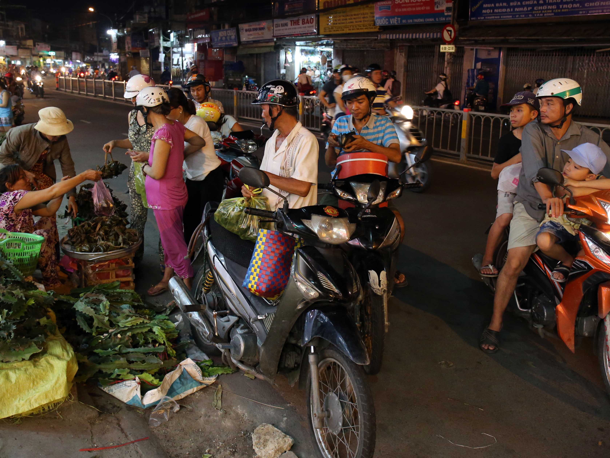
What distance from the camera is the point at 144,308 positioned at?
458 centimetres

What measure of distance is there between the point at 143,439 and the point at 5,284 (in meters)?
1.41

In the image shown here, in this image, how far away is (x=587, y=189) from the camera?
372cm

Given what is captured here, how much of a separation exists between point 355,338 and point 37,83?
3688 centimetres

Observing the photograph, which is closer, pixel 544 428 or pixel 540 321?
pixel 544 428

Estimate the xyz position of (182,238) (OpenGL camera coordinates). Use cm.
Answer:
(-109, -9, -502)

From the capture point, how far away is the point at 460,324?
4798 mm

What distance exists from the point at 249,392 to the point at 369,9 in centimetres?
1907

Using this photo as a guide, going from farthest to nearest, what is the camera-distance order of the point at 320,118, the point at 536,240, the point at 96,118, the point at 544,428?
the point at 96,118 > the point at 320,118 > the point at 536,240 > the point at 544,428

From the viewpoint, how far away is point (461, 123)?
12189 millimetres

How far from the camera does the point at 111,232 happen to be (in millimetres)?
5105

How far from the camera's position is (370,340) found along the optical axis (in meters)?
3.52

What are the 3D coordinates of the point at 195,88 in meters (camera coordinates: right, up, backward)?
(-1.28, 1.63, -6.56)

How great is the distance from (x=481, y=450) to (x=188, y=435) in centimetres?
170

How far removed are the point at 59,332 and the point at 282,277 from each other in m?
1.57

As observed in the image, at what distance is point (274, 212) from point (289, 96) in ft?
2.73

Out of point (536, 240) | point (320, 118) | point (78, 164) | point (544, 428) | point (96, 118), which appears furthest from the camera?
point (96, 118)

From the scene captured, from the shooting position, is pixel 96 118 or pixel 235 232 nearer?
pixel 235 232

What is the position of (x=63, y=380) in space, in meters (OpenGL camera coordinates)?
(-1.42, -0.89, -3.28)

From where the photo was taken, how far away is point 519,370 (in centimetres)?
410

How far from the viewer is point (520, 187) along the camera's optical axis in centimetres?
429

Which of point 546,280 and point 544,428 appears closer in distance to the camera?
point 544,428

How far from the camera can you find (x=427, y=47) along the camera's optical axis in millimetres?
20533
